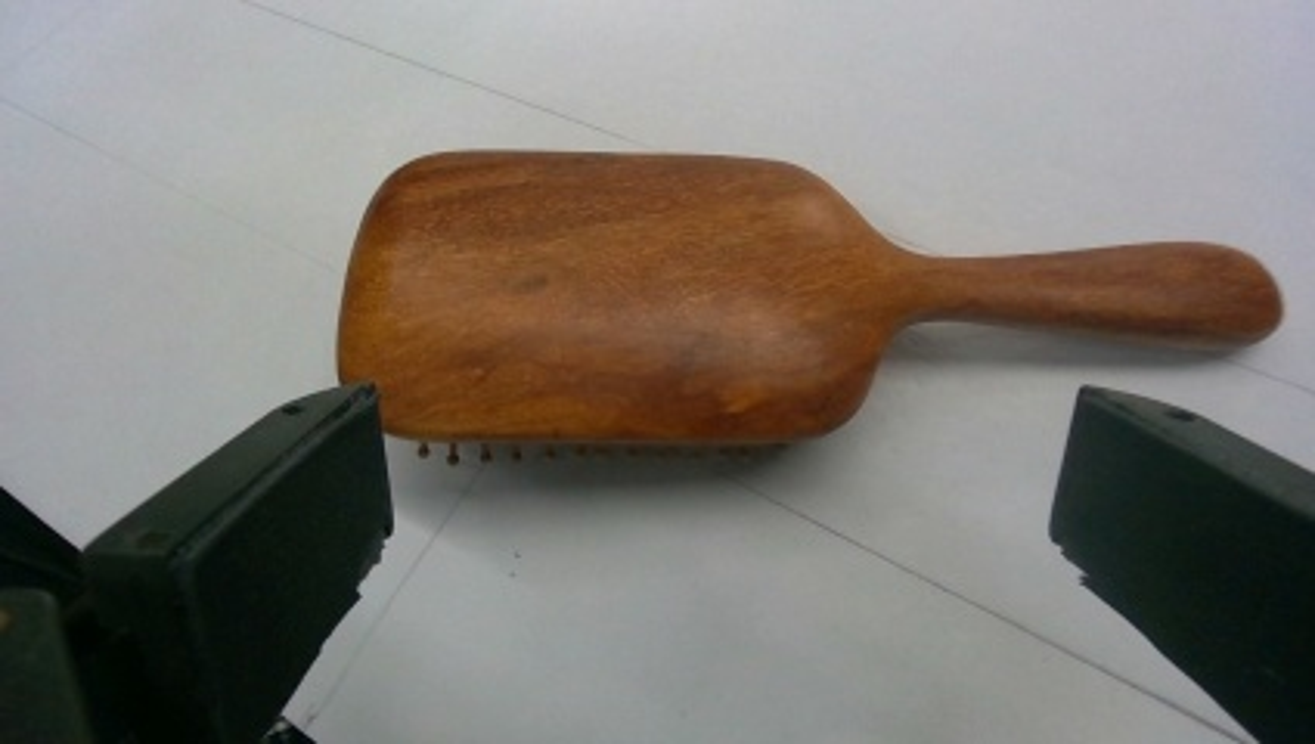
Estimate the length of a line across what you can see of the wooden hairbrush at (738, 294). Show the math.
Real span ≈ 23.5 cm
Endpoints: (343, 306), (1273, 280)
Span in the image = √((1273 − 343)² + (306 − 280)²) = 930 px
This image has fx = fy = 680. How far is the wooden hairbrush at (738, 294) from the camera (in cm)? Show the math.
Distance = focal length × real span / span in the image = 680 × 23.5 / 930 = 17.2 cm
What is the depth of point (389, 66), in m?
0.274
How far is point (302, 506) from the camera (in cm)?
7.2
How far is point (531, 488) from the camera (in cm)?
19.0
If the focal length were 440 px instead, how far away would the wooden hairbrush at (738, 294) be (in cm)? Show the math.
Distance = focal length × real span / span in the image = 440 × 23.5 / 930 = 11.1 cm
